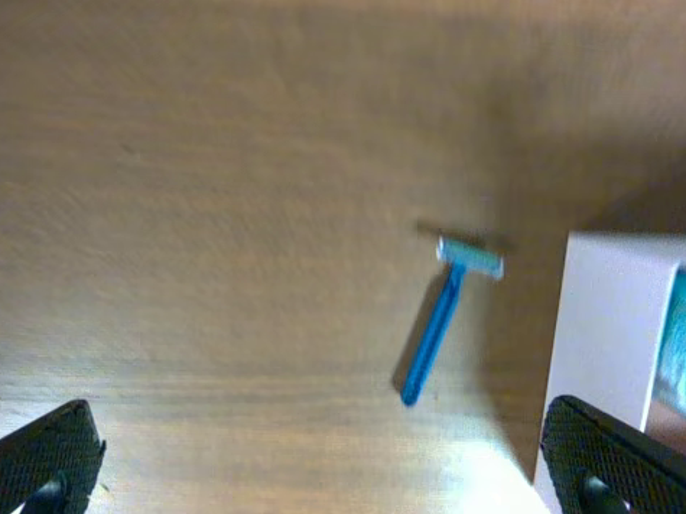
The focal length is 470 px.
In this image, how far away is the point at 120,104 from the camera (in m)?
0.286

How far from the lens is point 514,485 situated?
34.6cm

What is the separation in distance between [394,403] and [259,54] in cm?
24.8

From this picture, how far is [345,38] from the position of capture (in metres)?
0.287

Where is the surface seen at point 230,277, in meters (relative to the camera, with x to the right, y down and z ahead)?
(-0.075, 0.014, 0.308)

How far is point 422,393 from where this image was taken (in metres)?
0.329

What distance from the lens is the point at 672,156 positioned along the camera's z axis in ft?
1.012

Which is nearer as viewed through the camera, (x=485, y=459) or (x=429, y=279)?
(x=429, y=279)

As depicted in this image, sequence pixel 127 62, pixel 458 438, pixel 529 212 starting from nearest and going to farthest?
1. pixel 127 62
2. pixel 529 212
3. pixel 458 438

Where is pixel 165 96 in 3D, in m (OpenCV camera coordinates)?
(-0.110, -0.100, 0.287)

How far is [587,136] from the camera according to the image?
30.4 centimetres

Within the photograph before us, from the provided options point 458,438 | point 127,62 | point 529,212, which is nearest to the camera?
point 127,62

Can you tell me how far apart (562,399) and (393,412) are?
25.3 centimetres

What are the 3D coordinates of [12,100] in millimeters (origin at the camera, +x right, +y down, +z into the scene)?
(-206, -98, 282)

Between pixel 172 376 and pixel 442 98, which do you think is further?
pixel 172 376

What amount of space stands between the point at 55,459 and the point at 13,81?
0.958 ft

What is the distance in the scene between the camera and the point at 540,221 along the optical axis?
0.312 metres

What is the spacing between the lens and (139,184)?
0.967 ft

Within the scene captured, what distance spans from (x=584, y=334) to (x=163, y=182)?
0.277 metres

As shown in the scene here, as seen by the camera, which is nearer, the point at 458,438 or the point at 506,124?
the point at 506,124

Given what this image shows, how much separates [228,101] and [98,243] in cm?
12.5

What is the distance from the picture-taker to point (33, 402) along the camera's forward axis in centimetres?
31.7

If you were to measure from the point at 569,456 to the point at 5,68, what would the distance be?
1.150 ft
